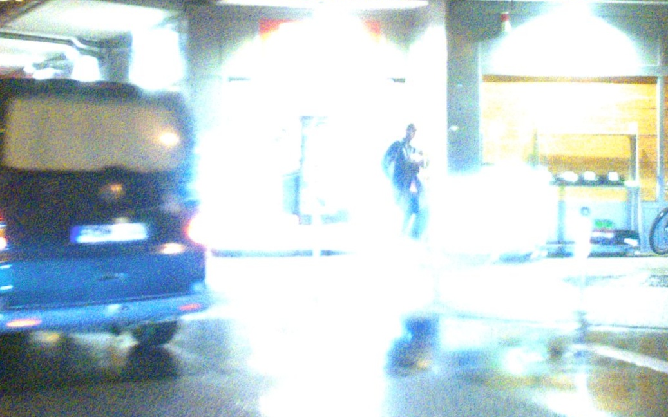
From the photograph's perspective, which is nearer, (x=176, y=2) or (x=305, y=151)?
(x=176, y=2)

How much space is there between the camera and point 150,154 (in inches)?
283

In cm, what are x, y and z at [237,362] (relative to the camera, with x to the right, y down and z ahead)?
(-140, 213, 1544)

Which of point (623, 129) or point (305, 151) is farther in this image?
point (305, 151)

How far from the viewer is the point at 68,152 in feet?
22.7

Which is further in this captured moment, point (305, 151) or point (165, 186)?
point (305, 151)

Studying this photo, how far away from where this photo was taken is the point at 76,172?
6.91 metres

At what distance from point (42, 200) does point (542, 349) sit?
877 cm

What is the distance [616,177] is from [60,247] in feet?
31.8

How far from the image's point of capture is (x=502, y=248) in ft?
45.8

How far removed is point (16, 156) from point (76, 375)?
1.42m

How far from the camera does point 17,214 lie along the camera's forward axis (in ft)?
21.8

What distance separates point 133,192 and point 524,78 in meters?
8.72

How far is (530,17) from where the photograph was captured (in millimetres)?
14596

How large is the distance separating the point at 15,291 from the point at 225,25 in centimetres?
930

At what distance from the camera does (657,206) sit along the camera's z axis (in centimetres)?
1480

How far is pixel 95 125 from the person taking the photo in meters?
7.12

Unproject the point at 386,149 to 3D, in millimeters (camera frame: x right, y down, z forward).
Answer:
(711, -751, 13912)

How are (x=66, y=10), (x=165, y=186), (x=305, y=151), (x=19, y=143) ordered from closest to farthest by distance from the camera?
(x=19, y=143)
(x=165, y=186)
(x=66, y=10)
(x=305, y=151)

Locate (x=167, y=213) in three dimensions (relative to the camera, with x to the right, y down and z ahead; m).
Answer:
(-1.14, 0.03, 7.19)

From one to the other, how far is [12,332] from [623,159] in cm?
1036

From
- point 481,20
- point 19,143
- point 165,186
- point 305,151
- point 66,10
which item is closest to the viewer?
point 19,143

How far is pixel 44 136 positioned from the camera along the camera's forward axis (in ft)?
22.7
